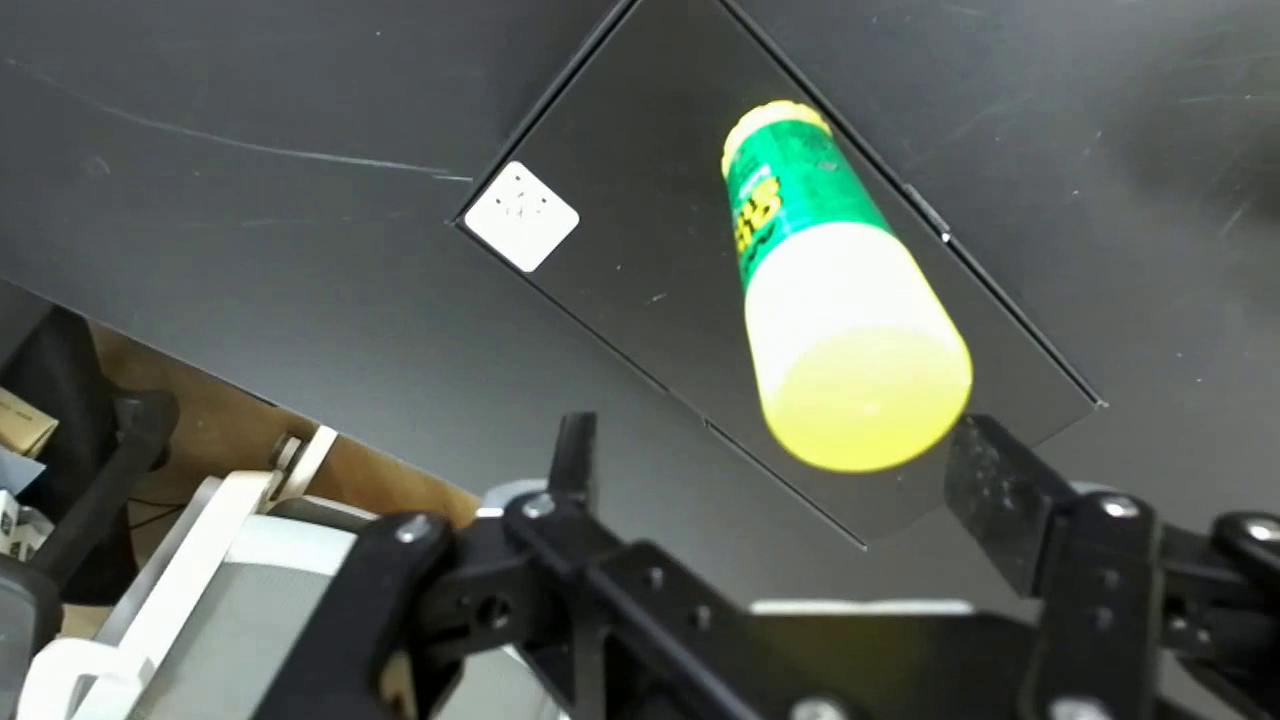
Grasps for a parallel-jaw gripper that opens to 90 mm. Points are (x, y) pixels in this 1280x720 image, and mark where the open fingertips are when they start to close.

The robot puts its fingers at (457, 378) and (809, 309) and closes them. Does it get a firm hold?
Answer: No

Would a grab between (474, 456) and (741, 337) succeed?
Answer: No

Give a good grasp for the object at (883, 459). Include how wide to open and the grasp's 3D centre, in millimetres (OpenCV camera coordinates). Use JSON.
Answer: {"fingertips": [[697, 340], [983, 246]], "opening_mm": 53, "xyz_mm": [34, -12, 133]}

